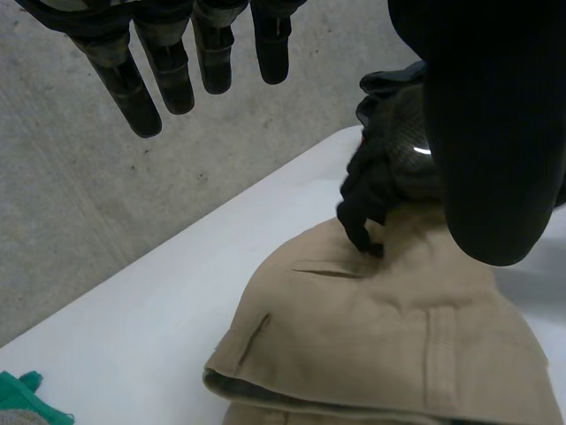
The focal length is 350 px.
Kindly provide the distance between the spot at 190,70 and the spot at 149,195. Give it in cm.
25.7
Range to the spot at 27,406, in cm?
34.5
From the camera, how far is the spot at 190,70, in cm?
67.8
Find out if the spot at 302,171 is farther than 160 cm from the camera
No
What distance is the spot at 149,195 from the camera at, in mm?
658
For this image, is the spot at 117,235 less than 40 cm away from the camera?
No
